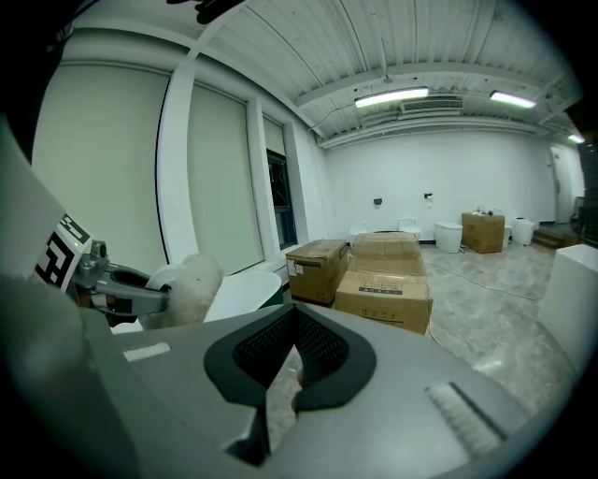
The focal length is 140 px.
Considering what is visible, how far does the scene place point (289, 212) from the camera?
2.30 m

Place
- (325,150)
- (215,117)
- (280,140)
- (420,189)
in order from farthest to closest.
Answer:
(325,150) > (420,189) > (280,140) > (215,117)

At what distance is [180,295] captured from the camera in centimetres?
12.9

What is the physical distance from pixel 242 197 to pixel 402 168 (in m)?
3.05

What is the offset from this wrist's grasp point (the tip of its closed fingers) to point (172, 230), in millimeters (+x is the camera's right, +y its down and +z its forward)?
(-819, -95, 656)

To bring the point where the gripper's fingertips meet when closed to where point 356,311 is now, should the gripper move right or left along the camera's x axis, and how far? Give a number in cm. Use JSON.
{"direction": "right", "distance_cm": 34.8}

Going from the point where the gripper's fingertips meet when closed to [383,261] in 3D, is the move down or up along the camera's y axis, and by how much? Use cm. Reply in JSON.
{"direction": "down", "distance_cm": 12.7}

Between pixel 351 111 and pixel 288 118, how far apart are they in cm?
127.6

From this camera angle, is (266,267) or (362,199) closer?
(266,267)

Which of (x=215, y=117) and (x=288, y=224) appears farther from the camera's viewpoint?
(x=288, y=224)

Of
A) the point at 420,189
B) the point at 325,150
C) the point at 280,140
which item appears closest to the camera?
the point at 280,140

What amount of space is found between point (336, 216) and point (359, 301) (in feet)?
8.93

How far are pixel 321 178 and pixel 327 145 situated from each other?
0.82 meters

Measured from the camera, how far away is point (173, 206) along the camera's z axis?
76.5 cm

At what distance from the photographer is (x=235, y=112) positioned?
4.236 feet

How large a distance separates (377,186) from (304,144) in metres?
1.74

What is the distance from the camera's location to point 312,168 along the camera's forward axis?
2.48 m

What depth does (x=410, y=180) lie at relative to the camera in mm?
2326

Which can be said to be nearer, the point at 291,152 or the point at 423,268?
the point at 423,268

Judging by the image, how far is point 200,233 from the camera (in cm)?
105.9

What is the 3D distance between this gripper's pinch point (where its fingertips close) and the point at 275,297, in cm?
71.1

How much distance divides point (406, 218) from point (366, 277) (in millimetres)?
2437

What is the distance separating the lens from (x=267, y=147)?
1.81 meters

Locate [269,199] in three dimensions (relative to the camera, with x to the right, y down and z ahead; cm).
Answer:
(-30.7, -41.3, 153.1)

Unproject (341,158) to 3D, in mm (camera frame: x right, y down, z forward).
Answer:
(1016, -1802, 2948)

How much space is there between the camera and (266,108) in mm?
1596

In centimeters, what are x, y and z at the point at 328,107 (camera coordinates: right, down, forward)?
(55.1, -229.5, 196.3)
